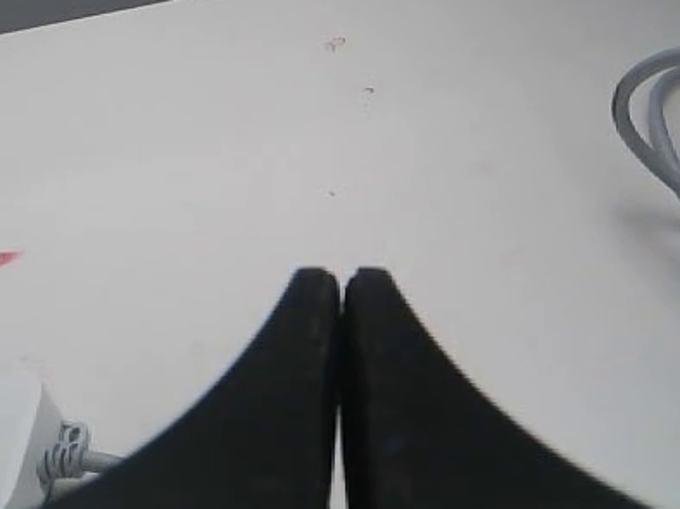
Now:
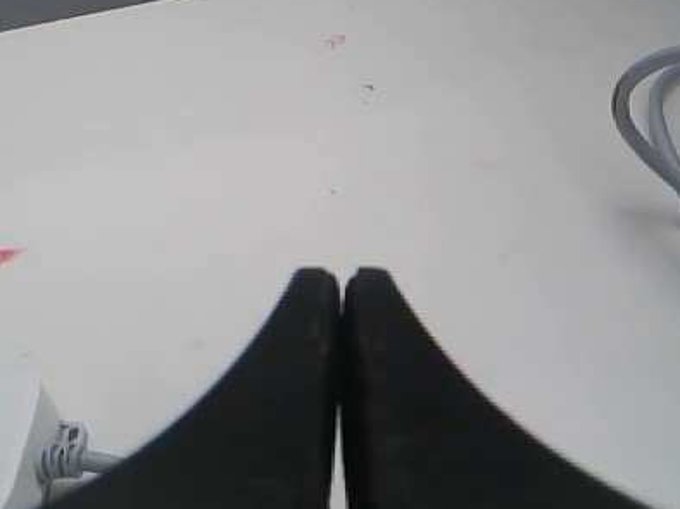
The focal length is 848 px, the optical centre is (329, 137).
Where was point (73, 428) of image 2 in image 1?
[74, 428]
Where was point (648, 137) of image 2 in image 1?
[648, 139]
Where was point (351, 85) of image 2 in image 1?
[351, 87]
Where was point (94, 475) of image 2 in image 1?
[95, 475]
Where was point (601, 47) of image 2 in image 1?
[601, 49]
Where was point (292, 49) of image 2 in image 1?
[293, 51]
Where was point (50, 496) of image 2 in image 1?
[52, 496]
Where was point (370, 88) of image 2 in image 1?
[370, 90]
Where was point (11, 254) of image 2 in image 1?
[10, 256]
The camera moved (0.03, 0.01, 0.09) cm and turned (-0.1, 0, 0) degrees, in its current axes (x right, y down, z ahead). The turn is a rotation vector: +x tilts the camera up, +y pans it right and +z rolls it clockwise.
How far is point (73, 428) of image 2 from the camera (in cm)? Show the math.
Same point in image 1: (74, 428)
Lens distortion: small
With the camera's turn undone = (74, 428) rotated by (0.1, 0, 0) degrees = (74, 426)
Disparity in y = 426 − 428 = -2 px, too small to triangulate
Depth by eye ≈ 33.3 cm
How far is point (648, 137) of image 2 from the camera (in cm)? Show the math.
Same point in image 1: (648, 139)
Lens distortion: small
With the camera's turn undone = (648, 139) rotated by (0.1, 0, 0) degrees = (648, 138)
Disparity in y = 138 − 137 = 1 px, too small to triangulate
Depth by eye ≈ 43.4 cm
